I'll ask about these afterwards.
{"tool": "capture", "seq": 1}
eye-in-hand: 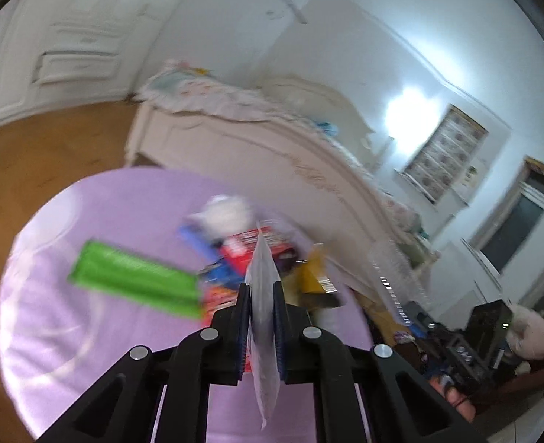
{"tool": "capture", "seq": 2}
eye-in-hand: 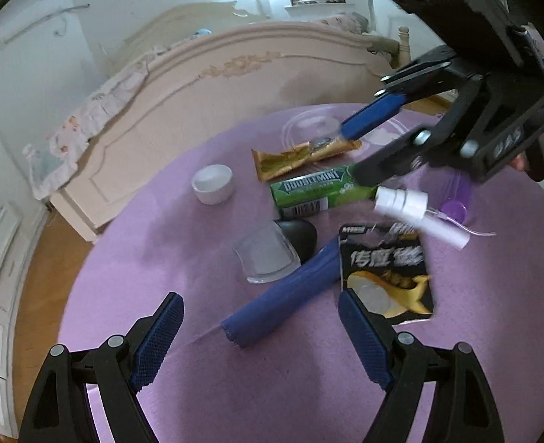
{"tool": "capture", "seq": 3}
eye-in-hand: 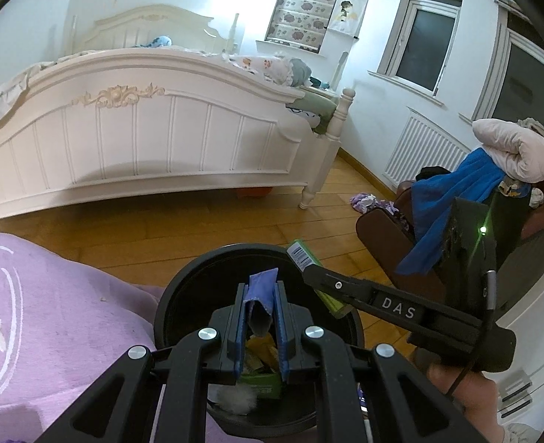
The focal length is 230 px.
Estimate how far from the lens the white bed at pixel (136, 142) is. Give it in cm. 66.7 centimetres, roughly.
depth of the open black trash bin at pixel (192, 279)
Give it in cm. Close to 29.6 centimetres.
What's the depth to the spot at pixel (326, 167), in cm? It's 112.6 centimetres away.
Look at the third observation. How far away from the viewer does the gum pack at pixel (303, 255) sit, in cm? 21.1 centimetres from the camera.
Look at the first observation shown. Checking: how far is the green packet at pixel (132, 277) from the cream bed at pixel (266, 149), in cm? Estimated: 95.4 centimetres.
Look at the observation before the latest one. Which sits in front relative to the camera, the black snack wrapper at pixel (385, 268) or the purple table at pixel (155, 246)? I'd say the black snack wrapper.
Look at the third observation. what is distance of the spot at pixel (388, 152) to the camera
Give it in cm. Roughly 166.5 centimetres.
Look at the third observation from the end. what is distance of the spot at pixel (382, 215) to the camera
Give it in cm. It's roughly 111.6 centimetres from the lens.
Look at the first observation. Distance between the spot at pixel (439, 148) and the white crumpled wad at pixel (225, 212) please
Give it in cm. They're about 323.1 centimetres apart.
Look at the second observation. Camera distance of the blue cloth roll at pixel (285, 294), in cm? Close to 11.5 centimetres.
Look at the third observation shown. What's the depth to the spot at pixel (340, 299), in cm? It's 15.9 centimetres away.
